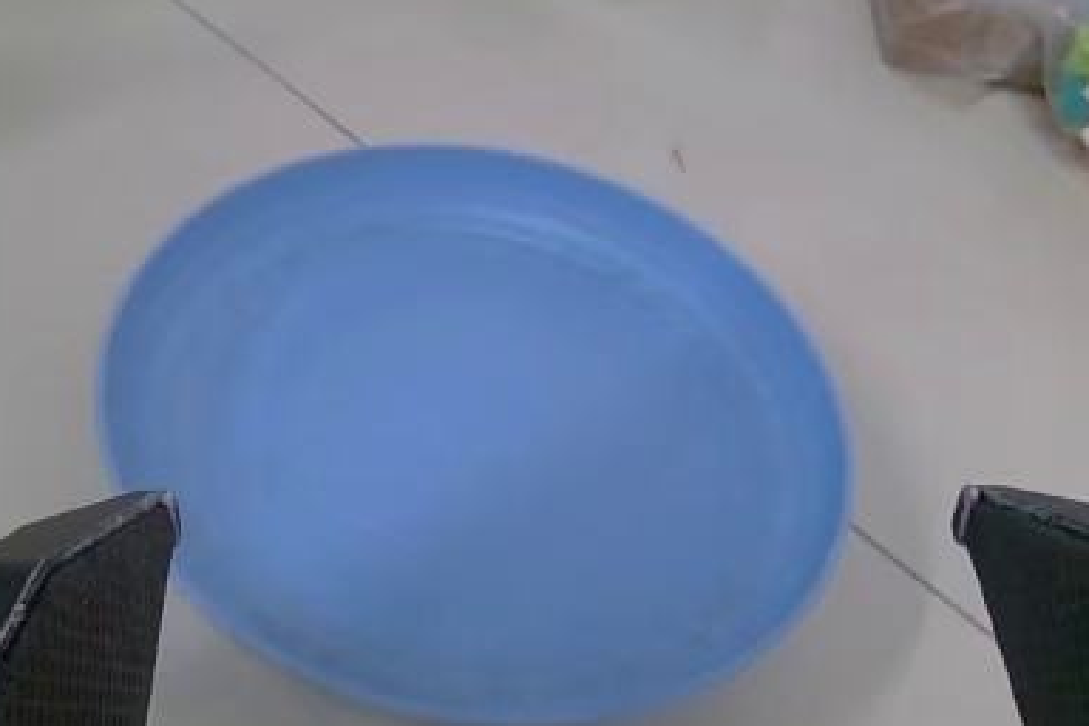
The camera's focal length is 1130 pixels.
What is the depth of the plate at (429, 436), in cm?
30.4
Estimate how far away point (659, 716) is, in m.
0.271
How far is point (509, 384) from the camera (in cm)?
33.1
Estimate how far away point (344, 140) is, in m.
0.405
